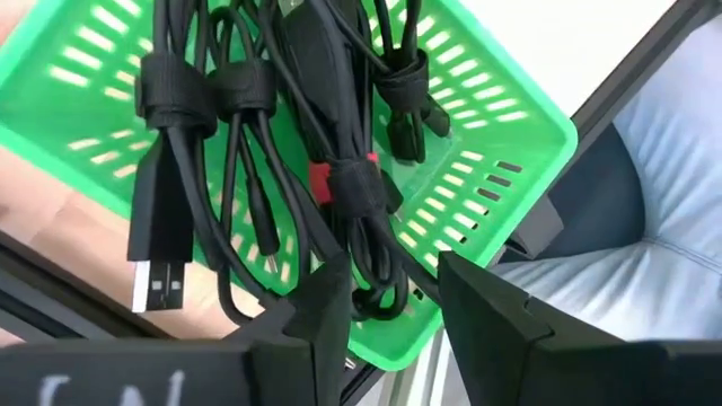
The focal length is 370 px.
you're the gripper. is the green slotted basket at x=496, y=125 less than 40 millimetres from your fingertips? No.
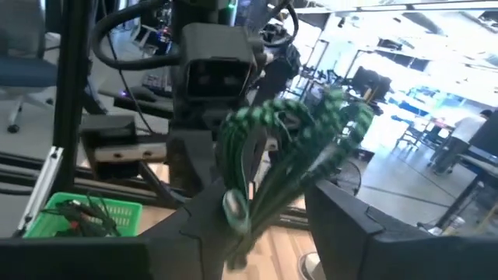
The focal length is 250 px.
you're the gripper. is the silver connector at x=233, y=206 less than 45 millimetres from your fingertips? Yes.
